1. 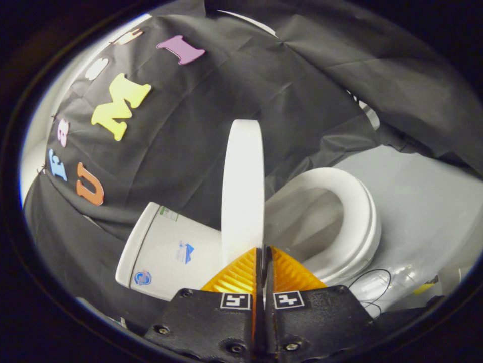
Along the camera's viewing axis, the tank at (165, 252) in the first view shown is 388 millimetres out.
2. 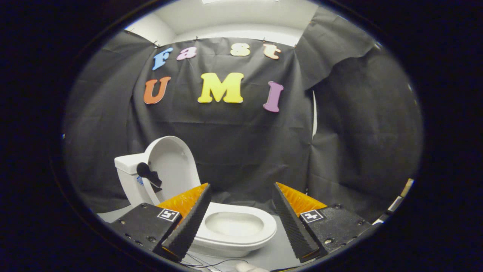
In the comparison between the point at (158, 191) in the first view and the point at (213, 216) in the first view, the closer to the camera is the point at (158, 191) in the first view.
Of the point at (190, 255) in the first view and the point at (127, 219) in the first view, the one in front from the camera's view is the point at (190, 255) in the first view.
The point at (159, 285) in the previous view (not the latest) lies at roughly 281 millimetres from the camera.
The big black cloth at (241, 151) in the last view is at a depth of 1076 millimetres.
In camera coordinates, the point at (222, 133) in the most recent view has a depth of 1035 millimetres.
